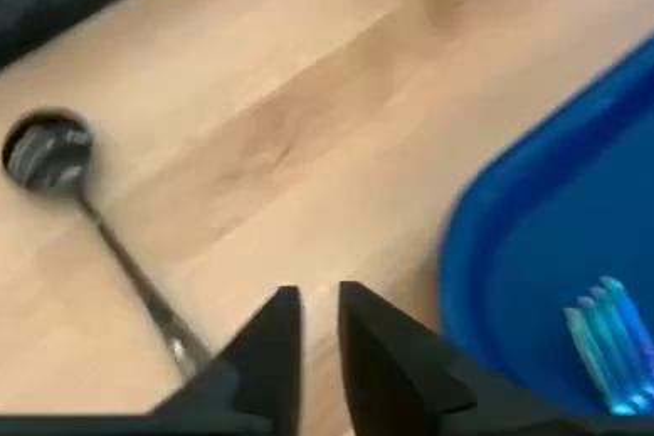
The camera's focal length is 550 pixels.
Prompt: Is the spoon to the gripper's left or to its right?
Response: left

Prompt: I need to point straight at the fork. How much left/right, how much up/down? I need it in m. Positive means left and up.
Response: (-0.117, -0.063)

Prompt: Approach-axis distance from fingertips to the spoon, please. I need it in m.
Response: 0.141

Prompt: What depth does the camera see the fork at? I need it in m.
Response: 0.185

